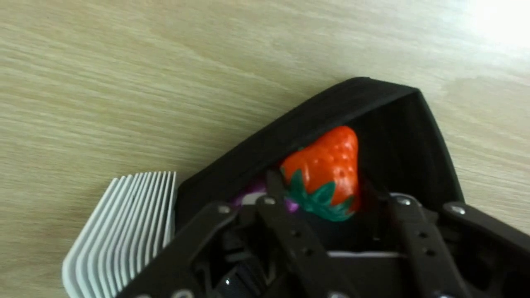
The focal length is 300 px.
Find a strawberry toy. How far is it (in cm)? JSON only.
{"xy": [319, 168], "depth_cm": 14.4}
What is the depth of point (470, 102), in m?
0.260
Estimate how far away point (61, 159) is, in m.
0.201
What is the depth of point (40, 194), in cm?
20.5
